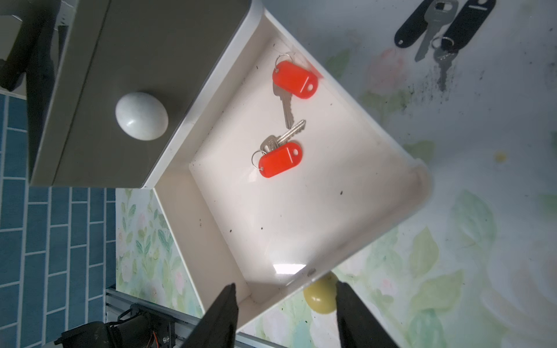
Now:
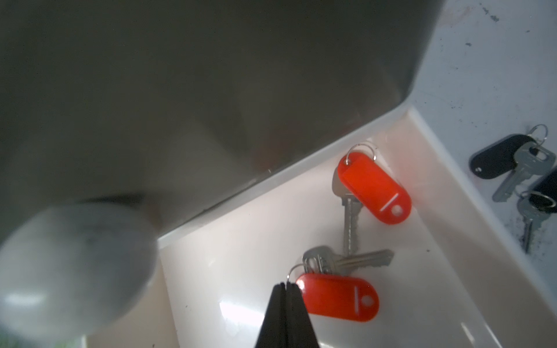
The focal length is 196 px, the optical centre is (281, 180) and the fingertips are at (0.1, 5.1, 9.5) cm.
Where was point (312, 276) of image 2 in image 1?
[266, 155]
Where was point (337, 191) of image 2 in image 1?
[276, 92]
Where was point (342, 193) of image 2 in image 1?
[279, 92]
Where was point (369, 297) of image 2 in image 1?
[296, 149]
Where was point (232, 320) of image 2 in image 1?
[236, 193]
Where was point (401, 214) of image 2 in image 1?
[312, 88]
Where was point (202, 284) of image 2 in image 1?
[220, 183]
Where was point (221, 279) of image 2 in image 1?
[226, 176]
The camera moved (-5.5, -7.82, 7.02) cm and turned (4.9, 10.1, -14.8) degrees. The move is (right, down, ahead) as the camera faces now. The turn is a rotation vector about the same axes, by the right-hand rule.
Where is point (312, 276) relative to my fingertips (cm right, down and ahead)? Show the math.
In image 1: (266, 155)
Lens distortion: small
Without the rotation = (266, 155) rotated by (-4.9, -10.1, 14.8) degrees = (236, 164)
Parallax in y = 164 - 276 = -112 px
Pixels from centre = 164 - 180 = -16 px
Depth = (focal length * move down - pixels from centre * move ahead) / parallax = (196 * (-7.82) - (-16) * 7.02) / (-112) = (-1532.72 - (-112.32)) / (-112) = -1420.4 / (-112) = 12.7 cm
Right of the camera ≈ 2.0 cm
Down from the camera ≈ 5.8 cm
From the fingertips = (right, down, depth) - fingertips = (2.0, 5.8, 12.7) - (0.1, 5.1, 9.5) = (1.9, 0.7, 3.2) cm
Is that point where the fingertips would close? no
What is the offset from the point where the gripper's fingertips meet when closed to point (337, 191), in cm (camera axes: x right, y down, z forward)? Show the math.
In image 1: (276, 92)
Lens distortion: small, but non-square pixels can throw off triangulation
Depth by eye ≈ 14.2 cm
Right of the camera = (x - centre x) * depth / focal length = (337 - 281) * 14.2 / 196 = 4.1 cm
Down from the camera = (y - centre y) * depth / focal length = (191 - 180) * 14.2 / 196 = 0.8 cm
From the fingertips = (right, down, depth) - fingertips = (4.1, 0.8, 14.2) - (0.1, 5.1, 9.5) = (4.0, -4.3, 4.7) cm
Is that point where the fingertips would close? no
